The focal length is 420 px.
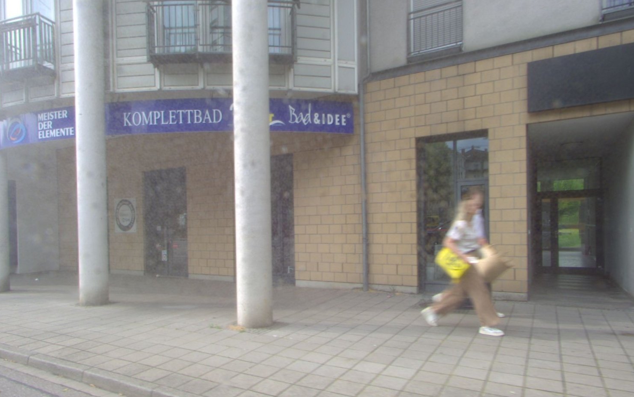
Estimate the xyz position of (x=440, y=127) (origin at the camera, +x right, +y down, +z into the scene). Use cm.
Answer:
(232, -127, 828)

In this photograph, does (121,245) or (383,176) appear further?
(121,245)

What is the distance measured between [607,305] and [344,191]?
4.99m

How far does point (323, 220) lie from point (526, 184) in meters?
3.97

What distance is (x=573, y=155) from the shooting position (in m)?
11.1

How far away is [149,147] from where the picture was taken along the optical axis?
12080 millimetres

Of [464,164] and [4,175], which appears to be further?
[464,164]

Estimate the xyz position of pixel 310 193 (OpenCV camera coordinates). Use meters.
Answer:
(-0.16, -0.10, 9.55)

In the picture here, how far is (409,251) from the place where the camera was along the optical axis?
844 centimetres

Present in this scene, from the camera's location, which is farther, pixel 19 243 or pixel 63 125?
pixel 19 243

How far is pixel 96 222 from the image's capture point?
7.47 m

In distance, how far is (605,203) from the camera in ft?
37.1

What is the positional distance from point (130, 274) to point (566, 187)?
1261cm

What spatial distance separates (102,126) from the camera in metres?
7.70

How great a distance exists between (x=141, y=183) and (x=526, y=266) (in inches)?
399

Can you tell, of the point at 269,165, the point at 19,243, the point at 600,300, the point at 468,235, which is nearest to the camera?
the point at 468,235

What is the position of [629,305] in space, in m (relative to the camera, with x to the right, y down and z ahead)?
(5.14, 1.71, 7.23)

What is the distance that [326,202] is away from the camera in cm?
936

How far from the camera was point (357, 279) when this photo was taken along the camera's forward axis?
8.91 meters

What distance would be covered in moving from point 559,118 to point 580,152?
4.07 m

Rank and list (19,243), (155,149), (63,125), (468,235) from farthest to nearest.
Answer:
(19,243)
(155,149)
(63,125)
(468,235)

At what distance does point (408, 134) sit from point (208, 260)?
5890mm

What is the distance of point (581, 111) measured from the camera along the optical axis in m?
7.27
